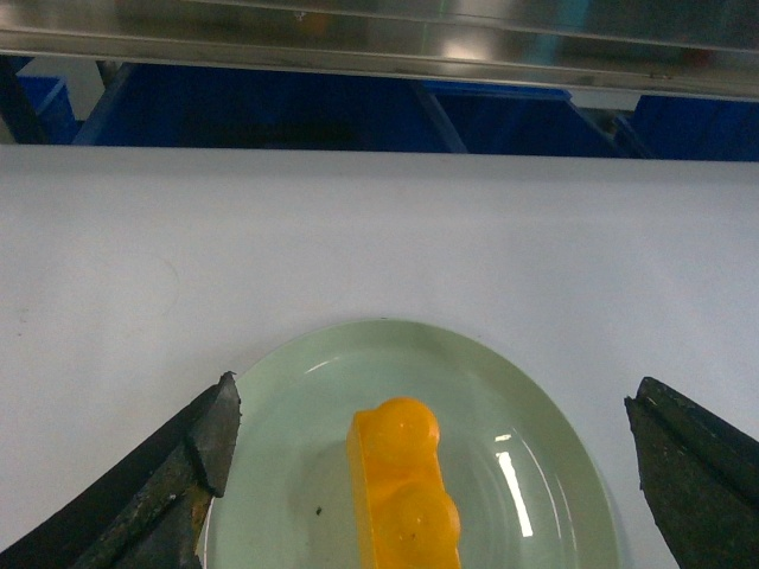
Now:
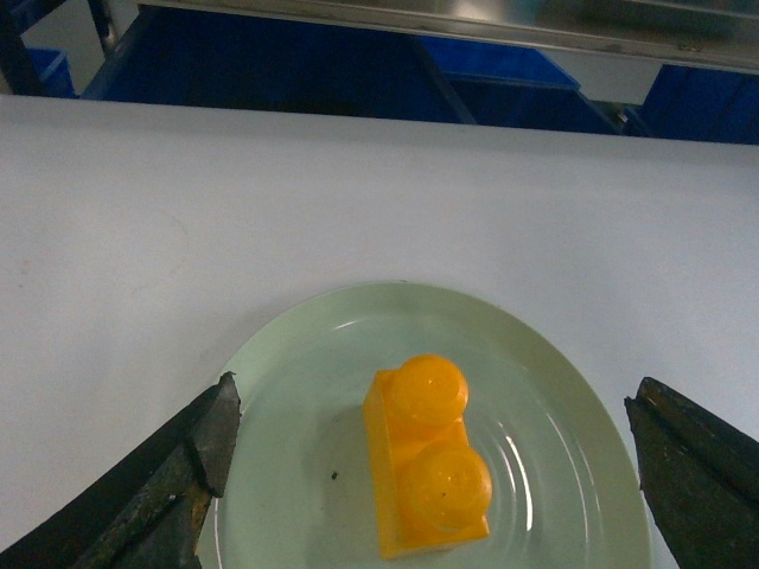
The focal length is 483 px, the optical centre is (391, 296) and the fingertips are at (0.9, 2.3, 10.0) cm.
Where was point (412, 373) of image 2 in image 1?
[386, 416]
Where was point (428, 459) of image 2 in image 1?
[400, 500]
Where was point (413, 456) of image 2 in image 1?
[387, 496]
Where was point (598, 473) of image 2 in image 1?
[574, 508]
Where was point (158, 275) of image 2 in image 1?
[150, 318]
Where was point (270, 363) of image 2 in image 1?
[257, 402]
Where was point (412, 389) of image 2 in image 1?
[385, 432]
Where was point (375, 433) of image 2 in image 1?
[354, 471]
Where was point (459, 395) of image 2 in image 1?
[430, 436]
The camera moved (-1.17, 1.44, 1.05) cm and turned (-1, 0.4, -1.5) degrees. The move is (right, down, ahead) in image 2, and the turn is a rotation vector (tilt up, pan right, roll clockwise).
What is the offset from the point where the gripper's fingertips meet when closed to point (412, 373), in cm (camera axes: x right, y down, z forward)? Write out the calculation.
Same point in image 1: (386, 416)
Lens distortion: small
Corrected for the turn = (386, 416) rotated by (1, -0.4, 1.5) degrees = (380, 407)
Disparity in y = 407 - 373 = 34 px
Pixels from centre = 407 - 296 = 111 px
Depth = (focal length × move down - pixels from centre × move ahead) / disparity = (483 × 1.44 - 111 × 1.05) / 34 = (695.52 - 116.55) / 34 = 578.97 / 34 = 17.0 cm
Right of the camera = (x - centre x) × depth / focal length = (412 - 391) × 17.0 / 483 = 0.7 cm
Down from the camera = (y - centre y) × depth / focal length = (373 - 296) × 17.0 / 483 = 2.7 cm
From the fingertips = (right, down, depth) - fingertips = (0.7, 2.7, 17.0) - (0.9, 2.3, 10.0) = (-0.2, 0.4, 7.0) cm
Is that point where the fingertips would close? no
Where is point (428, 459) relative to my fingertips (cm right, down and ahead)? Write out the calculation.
Same point in image 1: (400, 500)
Lens distortion: small
Corrected for the turn = (400, 500) rotated by (1, -0.4, 1.5) degrees = (391, 490)
Disparity in x = 391 - 428 = -37 px
Pixels from centre = 391 - 391 = 0 px
Depth = (focal length × move right - pixels from centre × move ahead) / disparity = (483 × (-1.17) - 0 × 1.05) / (-37) = (-565.11 - 0) / (-37) = -565.11 / (-37) = 15.3 cm
Right of the camera = (x - centre x) × depth / focal length = (428 - 391) × 15.3 / 483 = 1.2 cm
Down from the camera = (y - centre y) × depth / focal length = (459 - 296) × 15.3 / 483 = 5.2 cm
From the fingertips = (right, down, depth) - fingertips = (1.2, 5.2, 15.3) - (0.9, 2.3, 10.0) = (0.3, 2.9, 5.3) cm
Is that point where the fingertips would close? no
